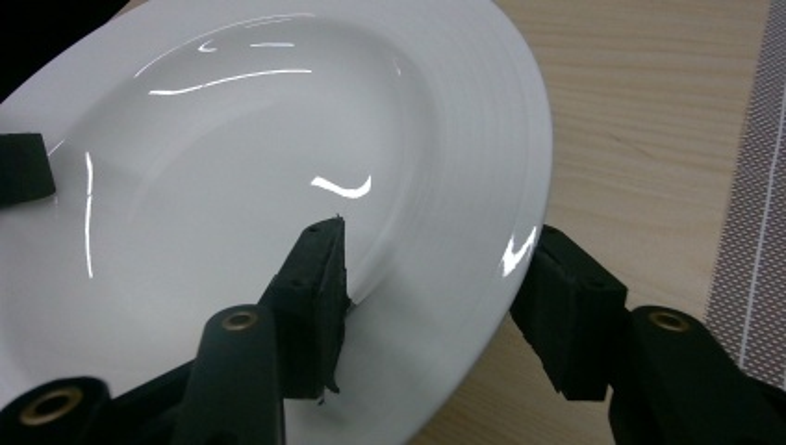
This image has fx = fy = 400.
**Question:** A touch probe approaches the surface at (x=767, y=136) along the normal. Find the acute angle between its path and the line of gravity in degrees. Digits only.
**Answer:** 0

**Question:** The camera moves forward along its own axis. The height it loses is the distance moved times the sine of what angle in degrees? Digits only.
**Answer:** 58

